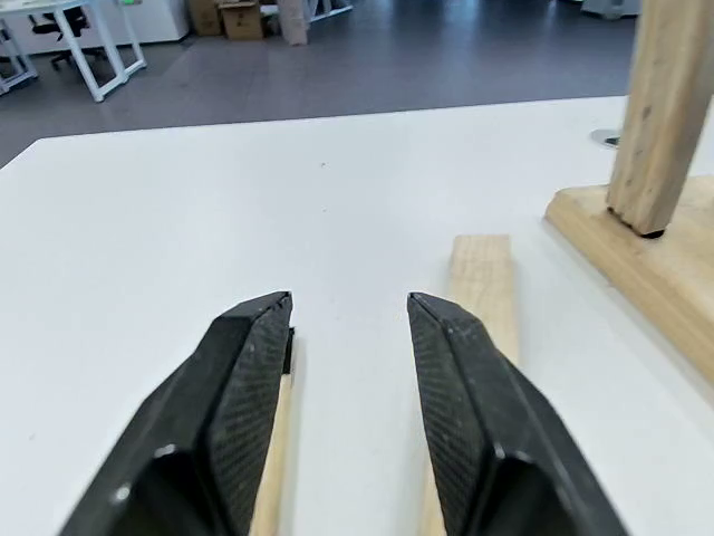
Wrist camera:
Find the depth of the surface at (538,112).
a. 2.03 meters
b. 0.72 meters
c. 0.43 meters
d. 1.21 meters
c
How far does the camera sit from the surface at (686,355)?
a. 0.48 meters
b. 0.29 meters
c. 0.18 meters
d. 0.78 meters
c
How far is the surface at (538,112) away from the surface at (629,293)?
a. 0.46 meters
b. 0.65 meters
c. 0.91 meters
d. 0.33 meters
d
what is distance between the surface at (686,355) and the surface at (302,352)
a. 0.20 meters
b. 0.10 meters
a
Which is closest to the camera between the surface at (629,293) and the surface at (683,152)?
a. the surface at (683,152)
b. the surface at (629,293)
a
the camera and the surface at (299,168) less than 0.7 meters apart?
a. Yes
b. No
a
Which is closer to where the photo was taken from, the surface at (272,300) or the surface at (302,352)?
a. the surface at (302,352)
b. the surface at (272,300)
b
